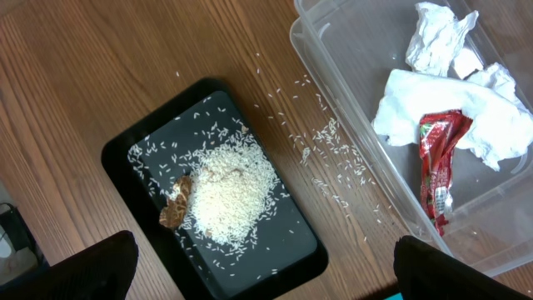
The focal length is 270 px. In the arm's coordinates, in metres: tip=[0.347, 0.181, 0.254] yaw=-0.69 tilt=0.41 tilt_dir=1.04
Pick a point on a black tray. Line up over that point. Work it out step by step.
Black tray: pixel (287, 251)
Where the gripper would land: (280, 166)
Gap right in the image ≈ 0.011 m
Gap up in the image ≈ -0.114 m
Image right, in the arm's axes = (cos(yaw), sin(yaw)) = (cos(-0.69), sin(-0.69)) = (0.771, -0.637)
Image up, in the arm's axes = (-sin(yaw), cos(yaw)) = (0.637, 0.771)
Move = gap right × image right + gap up × image up = 0.011 × (0.771, -0.637) + (-0.114) × (0.637, 0.771) = (-0.064, -0.095) m
Target = tip + move = (0.347, 0.181) + (-0.064, -0.095) = (0.283, 0.086) m
Distance to move = √((-0.064)² + (-0.095)²) = 0.115 m
Lined up before the move (within 0.02 m)? 0.115 ≥ 0.02, so no
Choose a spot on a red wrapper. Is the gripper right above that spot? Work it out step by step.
Red wrapper: pixel (445, 126)
Where the gripper would land: (280, 166)
Gap right in the image ≈ 0.182 m
Gap up in the image ≈ 0.052 m
Image right, in the arm's axes = (cos(yaw), sin(yaw)) = (cos(-0.69), sin(-0.69)) = (0.771, -0.637)
Image up, in the arm's axes = (-sin(yaw), cos(yaw)) = (0.637, 0.771)
Move = gap right × image right + gap up × image up = 0.182 × (0.771, -0.637) + 0.052 × (0.637, 0.771) = (0.173, -0.076) m
Target = tip + move = (0.347, 0.181) + (0.173, -0.076) = (0.520, 0.105) m
Distance to move = √(0.173² + (-0.076)²) = 0.189 m
Lined up (within 0.02 m)? 0.189 ≥ 0.02, so no
